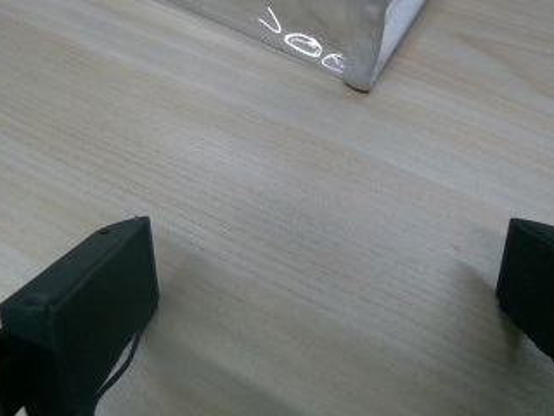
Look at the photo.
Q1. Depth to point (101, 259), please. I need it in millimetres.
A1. About 66 mm.

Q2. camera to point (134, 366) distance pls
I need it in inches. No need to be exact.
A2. About 4 in.

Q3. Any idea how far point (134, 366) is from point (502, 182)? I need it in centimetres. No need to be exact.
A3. About 12 cm.

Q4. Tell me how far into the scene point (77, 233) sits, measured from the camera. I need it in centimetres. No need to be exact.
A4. About 11 cm.

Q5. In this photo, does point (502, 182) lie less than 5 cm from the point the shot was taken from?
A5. No.

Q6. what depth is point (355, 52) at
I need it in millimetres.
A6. About 123 mm.

